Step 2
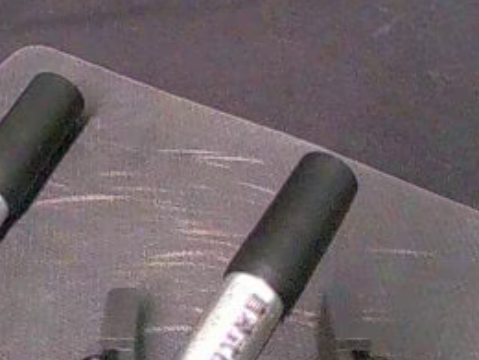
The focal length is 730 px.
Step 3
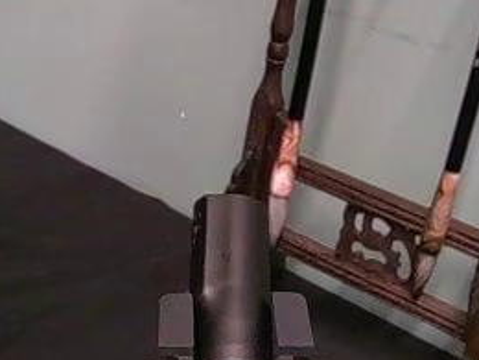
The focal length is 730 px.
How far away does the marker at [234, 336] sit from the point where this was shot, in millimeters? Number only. 154
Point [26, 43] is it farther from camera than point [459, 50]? yes
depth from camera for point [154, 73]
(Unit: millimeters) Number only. 533
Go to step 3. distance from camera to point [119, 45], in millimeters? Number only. 546
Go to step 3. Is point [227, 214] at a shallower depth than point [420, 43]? yes
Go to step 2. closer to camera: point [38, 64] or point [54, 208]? point [54, 208]
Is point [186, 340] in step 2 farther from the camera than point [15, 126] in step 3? no
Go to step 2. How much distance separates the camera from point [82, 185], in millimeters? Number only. 222
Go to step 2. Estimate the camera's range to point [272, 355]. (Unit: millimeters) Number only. 191
